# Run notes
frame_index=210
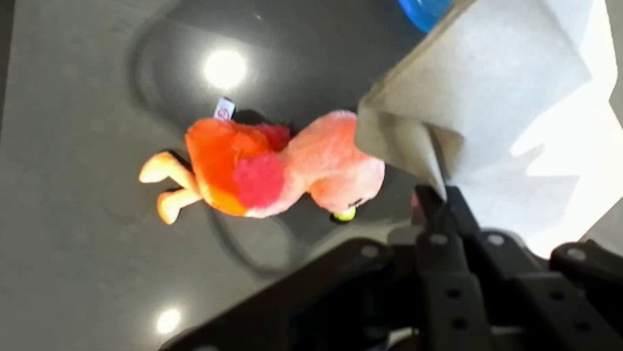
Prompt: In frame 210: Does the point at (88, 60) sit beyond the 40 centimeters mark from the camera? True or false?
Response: true

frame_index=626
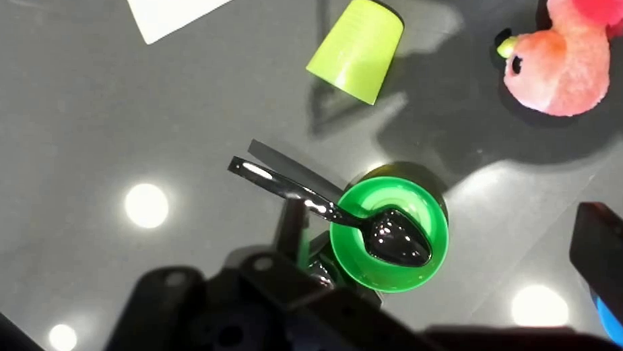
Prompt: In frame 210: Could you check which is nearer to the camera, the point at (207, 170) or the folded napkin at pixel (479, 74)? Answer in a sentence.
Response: Weighing the point at (207, 170) against the folded napkin at pixel (479, 74) for camera distance, the nearer is the folded napkin at pixel (479, 74).

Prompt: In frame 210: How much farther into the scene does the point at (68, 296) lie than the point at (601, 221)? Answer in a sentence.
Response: Depth-wise, the point at (68, 296) exceeds the point at (601, 221) by 12.3 centimeters.

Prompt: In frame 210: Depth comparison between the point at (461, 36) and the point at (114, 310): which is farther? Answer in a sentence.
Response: Out of the point at (461, 36) and the point at (114, 310), the one further from the camera is the point at (114, 310).

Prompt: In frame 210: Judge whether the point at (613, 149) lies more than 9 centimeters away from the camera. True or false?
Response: true

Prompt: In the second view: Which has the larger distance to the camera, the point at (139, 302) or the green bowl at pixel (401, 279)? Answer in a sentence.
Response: Between the point at (139, 302) and the green bowl at pixel (401, 279), the one lying at greater depth is the green bowl at pixel (401, 279).

